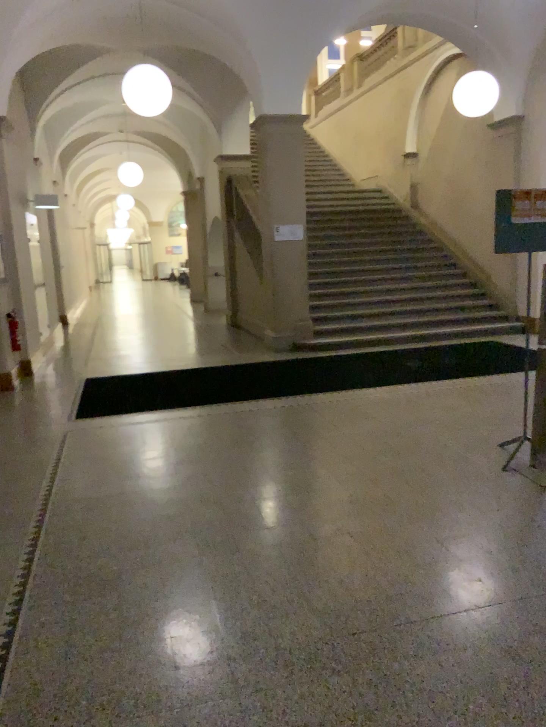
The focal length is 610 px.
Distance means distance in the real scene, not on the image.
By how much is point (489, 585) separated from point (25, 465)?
3.27 m

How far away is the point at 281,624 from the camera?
2461mm

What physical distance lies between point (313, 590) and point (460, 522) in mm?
1018

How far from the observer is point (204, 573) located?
2.88 m

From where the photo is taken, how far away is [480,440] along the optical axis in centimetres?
450

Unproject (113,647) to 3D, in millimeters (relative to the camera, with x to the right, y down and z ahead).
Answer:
(-617, 1141, 2367)

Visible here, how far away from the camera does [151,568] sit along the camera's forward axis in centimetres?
295

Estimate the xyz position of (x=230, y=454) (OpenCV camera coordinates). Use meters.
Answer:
(-0.31, 0.73, 4.50)

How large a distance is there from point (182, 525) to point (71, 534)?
0.61 m

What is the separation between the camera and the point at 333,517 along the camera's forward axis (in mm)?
3414

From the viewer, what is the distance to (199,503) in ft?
12.1

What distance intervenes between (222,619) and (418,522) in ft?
4.21

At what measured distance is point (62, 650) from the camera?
2.36m

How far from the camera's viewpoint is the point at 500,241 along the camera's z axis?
3877mm

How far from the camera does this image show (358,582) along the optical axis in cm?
275

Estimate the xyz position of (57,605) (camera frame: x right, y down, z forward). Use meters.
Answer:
(-0.95, 1.10, 2.68)

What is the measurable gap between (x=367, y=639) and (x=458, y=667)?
346mm
